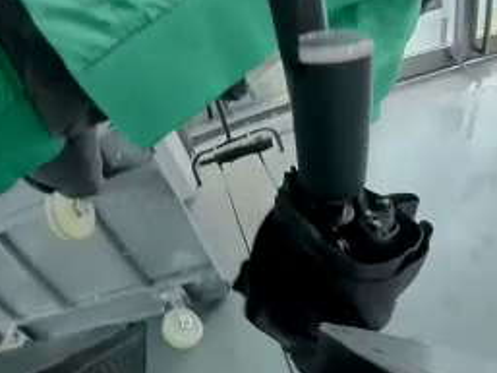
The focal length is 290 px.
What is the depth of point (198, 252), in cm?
80.7
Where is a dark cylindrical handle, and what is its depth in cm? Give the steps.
Location: (339, 118)
Endpoints: (294, 116), (370, 116)
Apparent size = 370 - 294 = 76 px
Real size ≈ 3.2 cm
Depth = focal length * real size / apparent size = 290 * 3.2 / 76 = 12.2 cm
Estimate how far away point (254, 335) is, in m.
0.813
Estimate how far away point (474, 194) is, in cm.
95.1
